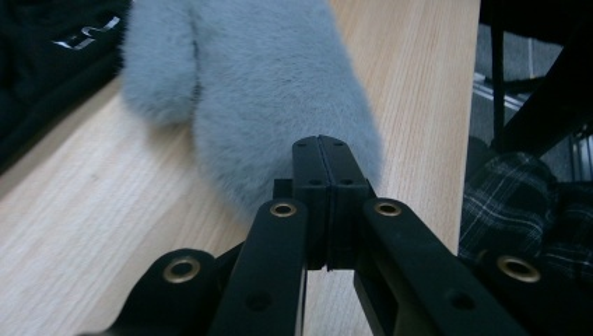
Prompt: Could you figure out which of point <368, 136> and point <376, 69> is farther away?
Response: Point <376, 69>.

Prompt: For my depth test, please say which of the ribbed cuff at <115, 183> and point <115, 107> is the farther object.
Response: No ribbed cuff in view.

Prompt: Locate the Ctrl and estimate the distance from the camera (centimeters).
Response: Not in frame.

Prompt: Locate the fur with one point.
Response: <267, 91>

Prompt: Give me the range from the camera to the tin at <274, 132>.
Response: No tin visible.

